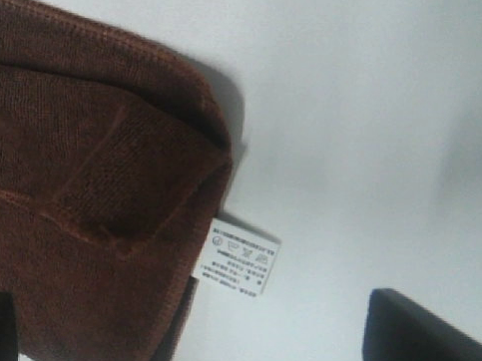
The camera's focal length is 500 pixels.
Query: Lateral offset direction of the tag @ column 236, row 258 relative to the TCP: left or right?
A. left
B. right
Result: B
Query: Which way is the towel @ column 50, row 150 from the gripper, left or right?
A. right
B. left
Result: B
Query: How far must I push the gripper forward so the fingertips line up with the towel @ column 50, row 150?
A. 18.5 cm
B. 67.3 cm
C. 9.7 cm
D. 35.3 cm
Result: C
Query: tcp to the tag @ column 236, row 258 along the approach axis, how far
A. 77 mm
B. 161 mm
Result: A
